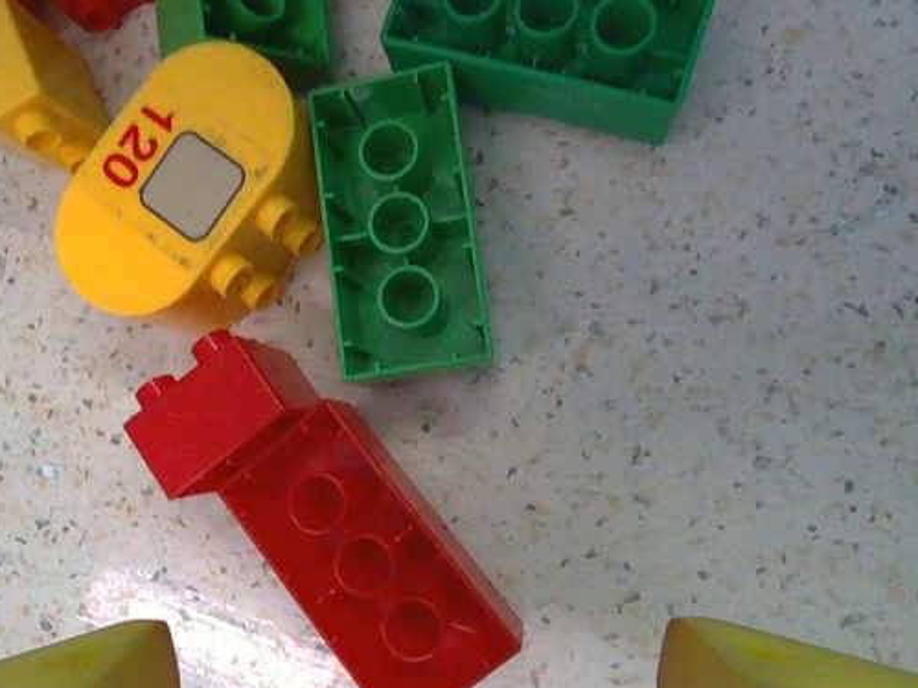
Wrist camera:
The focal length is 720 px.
Can u tell how long the long green plastic brick at pixel x=389, y=144 is
[centimetres] Number only.
6.3
How far should the jaws open to grab the long green plastic brick at pixel x=389, y=144 (centimetres)? Number only.
3.1
